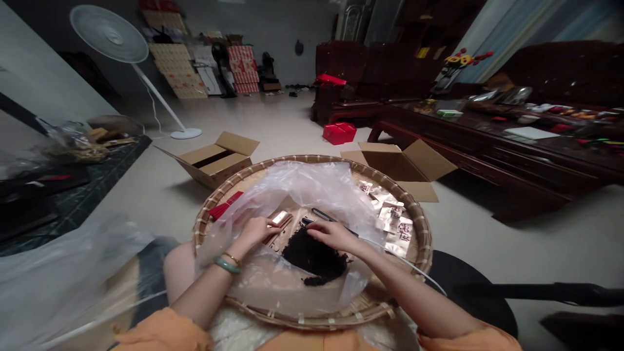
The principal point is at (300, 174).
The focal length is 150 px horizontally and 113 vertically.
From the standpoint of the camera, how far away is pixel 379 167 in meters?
1.156

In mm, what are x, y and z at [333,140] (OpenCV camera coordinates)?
(370, -513, 1721)

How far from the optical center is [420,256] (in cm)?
37.4

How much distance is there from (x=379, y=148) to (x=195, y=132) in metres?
2.197

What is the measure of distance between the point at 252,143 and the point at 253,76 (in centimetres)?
445.5

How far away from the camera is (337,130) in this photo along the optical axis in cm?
166.3

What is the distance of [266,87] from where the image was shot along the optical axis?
13.908 feet

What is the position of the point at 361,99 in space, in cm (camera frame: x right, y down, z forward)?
(76.0, -125.0, 190.0)

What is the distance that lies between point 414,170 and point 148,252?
140.2cm

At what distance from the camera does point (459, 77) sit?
2175 millimetres

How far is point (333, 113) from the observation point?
1.782 m

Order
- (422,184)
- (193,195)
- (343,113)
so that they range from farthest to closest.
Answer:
(343,113) > (193,195) > (422,184)

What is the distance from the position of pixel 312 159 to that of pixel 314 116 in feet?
6.496

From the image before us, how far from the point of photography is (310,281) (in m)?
0.357

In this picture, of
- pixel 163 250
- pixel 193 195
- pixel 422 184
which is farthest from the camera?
pixel 193 195

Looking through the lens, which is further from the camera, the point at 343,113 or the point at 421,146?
the point at 343,113

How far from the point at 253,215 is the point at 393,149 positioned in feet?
4.029

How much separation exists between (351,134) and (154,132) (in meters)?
2.409

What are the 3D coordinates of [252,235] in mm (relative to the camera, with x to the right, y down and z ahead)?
(-112, 184, 349)

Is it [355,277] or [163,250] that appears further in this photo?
[163,250]

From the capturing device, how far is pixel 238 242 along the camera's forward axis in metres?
0.335

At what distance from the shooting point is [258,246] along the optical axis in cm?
40.1
